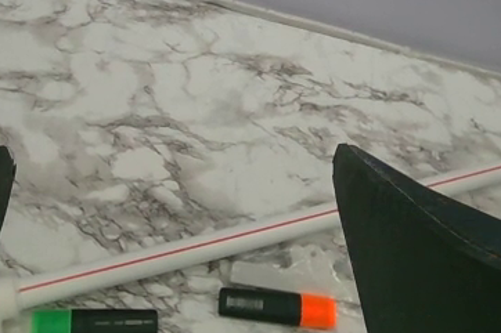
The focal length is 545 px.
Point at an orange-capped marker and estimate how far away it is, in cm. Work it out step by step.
Position in the image: (279, 308)
Edge pixels: (218, 300), (337, 314)
Size in the image = √((337 - 218)² + (314 - 300)²) = 120 px
True size ≈ 10.8 cm
Distance = focal length · true size / size in the image = 545 · 10.8 / 120 = 49.0 cm
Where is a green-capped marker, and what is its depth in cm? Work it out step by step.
Position in the image: (93, 327)
Edge pixels: (30, 328), (158, 324)
Size in the image = √((158 - 30)² + (328 - 324)²) = 128 px
True size ≈ 10.4 cm
Distance = focal length · true size / size in the image = 545 · 10.4 / 128 = 44.3 cm
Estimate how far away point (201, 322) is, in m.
0.477
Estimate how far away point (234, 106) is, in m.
0.619
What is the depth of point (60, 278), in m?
0.452
